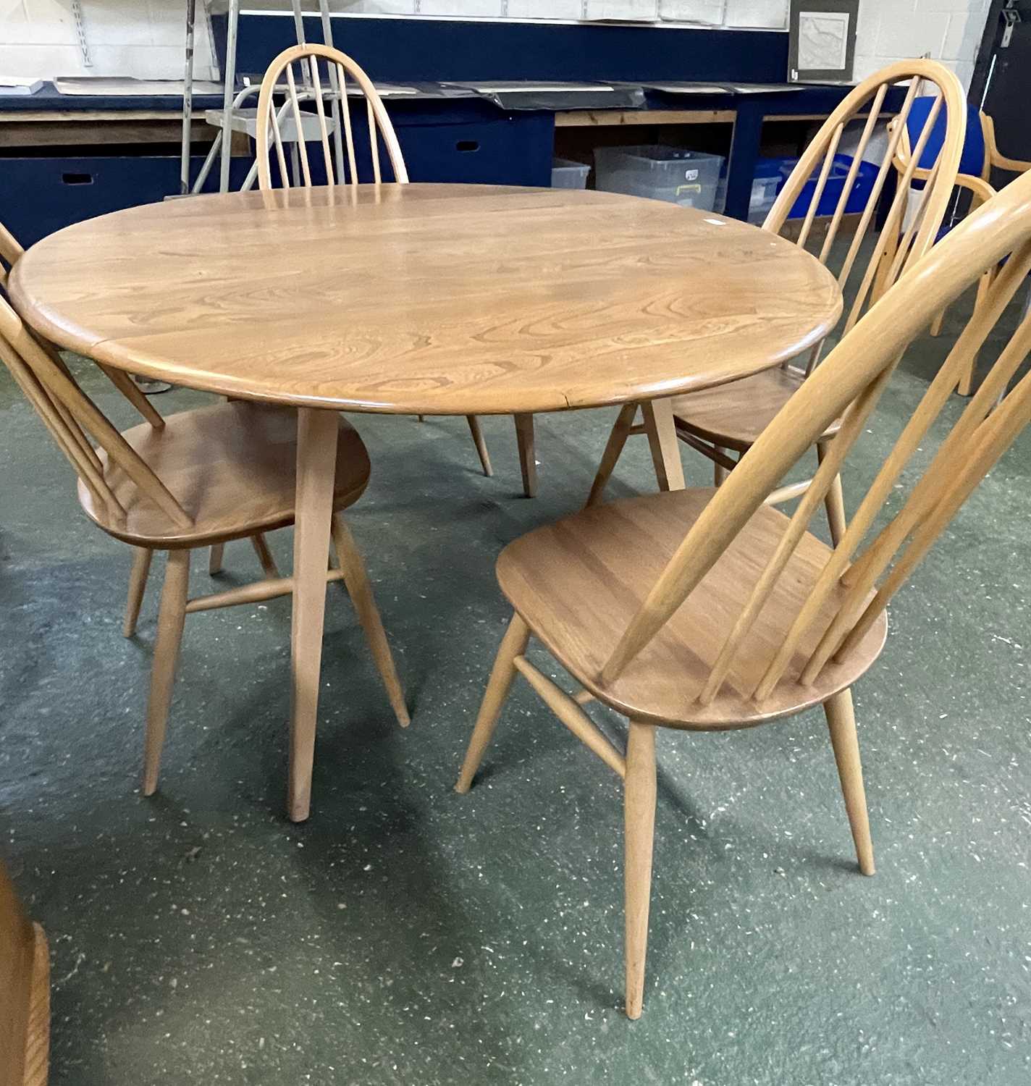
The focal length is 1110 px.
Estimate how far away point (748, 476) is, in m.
1.11
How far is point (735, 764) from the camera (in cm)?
175.7
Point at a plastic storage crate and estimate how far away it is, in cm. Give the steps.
Pixel: (659, 174)
Endpoints: (594, 165), (718, 182)
Size in the image = sqrt((718 - 594)^2 + (182 - 165)^2) = 125 px
Physical size ≈ 42.5 cm
Depth = focal length * physical size / size in the image = 1110 * 42.5 / 125 = 377.4 cm
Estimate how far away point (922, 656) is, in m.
1.96
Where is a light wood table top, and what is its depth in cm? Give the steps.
Pixel: (427, 295)
Endpoints: (10, 289), (838, 302)
Size in the image = sqrt((838 - 10)^2 + (302 - 289)^2) = 828 px
Physical size ≈ 109.1 cm
Depth = focal length * physical size / size in the image = 1110 * 109.1 / 828 = 146.3 cm
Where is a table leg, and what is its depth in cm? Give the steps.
Pixel: (310, 593)
Endpoints: (297, 821), (316, 410)
Size in the image = sqrt((316 - 297)^2 + (821 - 410)^2) = 411 px
Physical size ≈ 56.9 cm
Depth = focal length * physical size / size in the image = 1110 * 56.9 / 411 = 153.7 cm
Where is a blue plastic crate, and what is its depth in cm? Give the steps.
Pixel: (828, 188)
Endpoints: (755, 176), (872, 189)
Size in the image = sqrt((872 - 755)^2 + (189 - 176)^2) = 118 px
Physical size ≈ 44.2 cm
Depth = focal length * physical size / size in the image = 1110 * 44.2 / 118 = 415.8 cm
